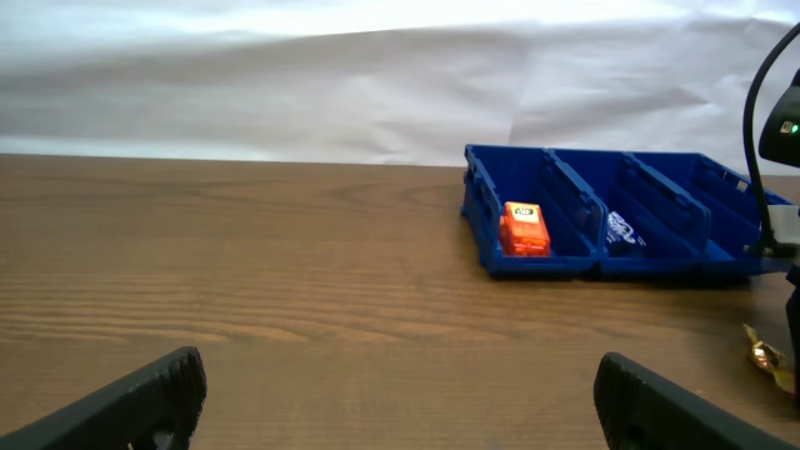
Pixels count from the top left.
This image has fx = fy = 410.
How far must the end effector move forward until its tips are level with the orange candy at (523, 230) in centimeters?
28.6cm
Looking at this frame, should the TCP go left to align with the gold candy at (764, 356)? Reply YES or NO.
NO
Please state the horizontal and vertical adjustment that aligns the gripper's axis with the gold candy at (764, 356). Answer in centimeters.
right: 28.1cm, down: 15.8cm
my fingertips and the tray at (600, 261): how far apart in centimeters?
33.7cm
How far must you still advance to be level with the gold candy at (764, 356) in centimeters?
18.3cm
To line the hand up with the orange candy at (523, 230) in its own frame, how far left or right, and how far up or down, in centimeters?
right: 10.9cm, down: 10.5cm
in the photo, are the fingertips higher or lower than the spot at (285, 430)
higher
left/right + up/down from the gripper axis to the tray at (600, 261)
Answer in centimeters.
right: 17.7cm, down: 12.2cm
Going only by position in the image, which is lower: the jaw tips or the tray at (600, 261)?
the jaw tips
